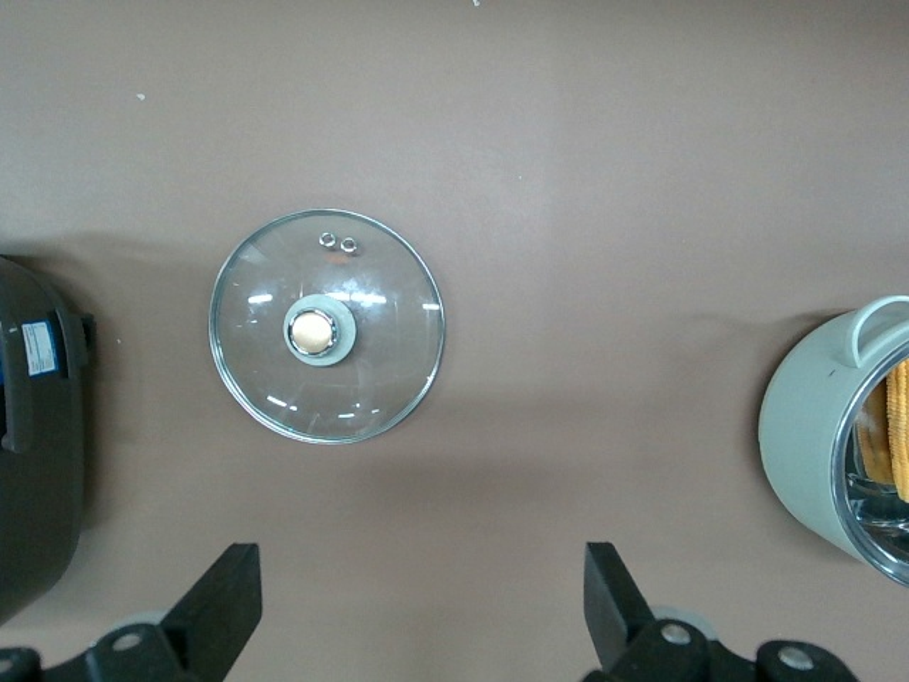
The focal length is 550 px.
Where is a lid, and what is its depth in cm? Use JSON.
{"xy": [327, 320], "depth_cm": 50.3}
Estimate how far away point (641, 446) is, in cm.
56.9
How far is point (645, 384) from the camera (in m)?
0.562
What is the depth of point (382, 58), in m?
0.526
